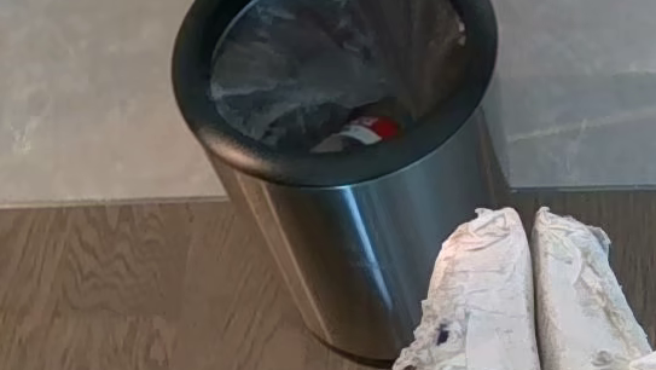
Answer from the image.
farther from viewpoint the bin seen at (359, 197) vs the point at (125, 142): the point at (125, 142)
